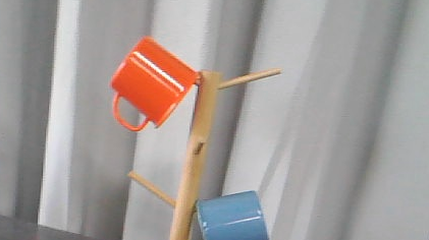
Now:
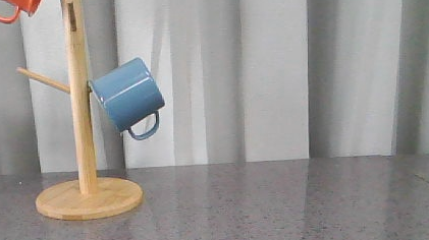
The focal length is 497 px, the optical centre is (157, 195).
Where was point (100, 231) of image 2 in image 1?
out of view
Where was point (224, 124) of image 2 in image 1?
out of view
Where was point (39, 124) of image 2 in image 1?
[133, 198]
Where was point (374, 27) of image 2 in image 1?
out of view
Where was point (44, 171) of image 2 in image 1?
out of view
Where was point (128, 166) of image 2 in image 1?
out of view
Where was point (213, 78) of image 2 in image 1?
[323, 206]
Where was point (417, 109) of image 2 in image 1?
out of view
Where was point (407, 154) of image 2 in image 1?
out of view
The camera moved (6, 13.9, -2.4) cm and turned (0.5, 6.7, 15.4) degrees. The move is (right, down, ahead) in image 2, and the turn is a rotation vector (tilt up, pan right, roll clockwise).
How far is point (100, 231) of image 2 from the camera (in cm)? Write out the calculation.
Match in image 1: out of view, so can't triangulate
Estimated depth ≈ 52.5 cm
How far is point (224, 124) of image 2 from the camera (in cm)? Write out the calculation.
Match in image 1: out of view, so can't triangulate
Estimated depth ≈ 74.1 cm
